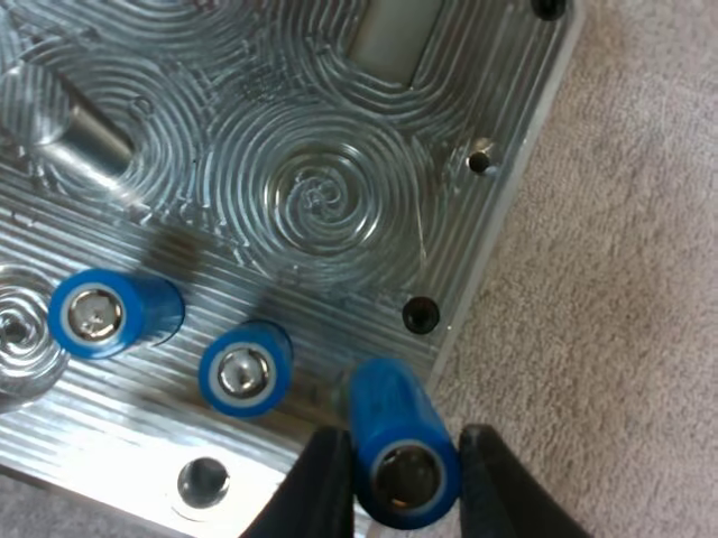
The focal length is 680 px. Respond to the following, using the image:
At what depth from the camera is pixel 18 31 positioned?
17.7 centimetres

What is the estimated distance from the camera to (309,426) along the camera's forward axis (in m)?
0.182

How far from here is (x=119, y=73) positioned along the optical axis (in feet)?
0.587

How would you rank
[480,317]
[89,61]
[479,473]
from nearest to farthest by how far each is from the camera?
1. [479,473]
2. [89,61]
3. [480,317]

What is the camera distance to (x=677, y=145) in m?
0.252

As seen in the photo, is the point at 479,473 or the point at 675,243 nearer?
the point at 479,473

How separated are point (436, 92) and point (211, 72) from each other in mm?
61

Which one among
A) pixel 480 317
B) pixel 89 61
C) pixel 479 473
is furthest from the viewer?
pixel 480 317

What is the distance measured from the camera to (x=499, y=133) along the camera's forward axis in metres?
0.191

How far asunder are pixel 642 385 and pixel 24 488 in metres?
0.215

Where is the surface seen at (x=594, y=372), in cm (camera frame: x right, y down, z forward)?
(8.2, 3.3, 24.8)

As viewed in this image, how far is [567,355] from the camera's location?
0.247m

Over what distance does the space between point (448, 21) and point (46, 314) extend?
132 millimetres

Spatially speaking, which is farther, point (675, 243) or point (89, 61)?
point (675, 243)

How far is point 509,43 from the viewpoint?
0.191 metres

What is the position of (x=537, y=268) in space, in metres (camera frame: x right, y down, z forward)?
(0.061, -0.004, 0.246)

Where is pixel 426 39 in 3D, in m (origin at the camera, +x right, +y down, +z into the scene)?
(0.016, -0.066, 0.189)

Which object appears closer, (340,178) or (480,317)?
(340,178)

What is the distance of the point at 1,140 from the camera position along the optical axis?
0.576 feet

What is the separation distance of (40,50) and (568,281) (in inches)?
7.14

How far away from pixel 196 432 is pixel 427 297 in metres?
0.071

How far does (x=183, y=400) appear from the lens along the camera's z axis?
0.178 m

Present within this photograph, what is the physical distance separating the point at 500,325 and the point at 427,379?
6.7cm
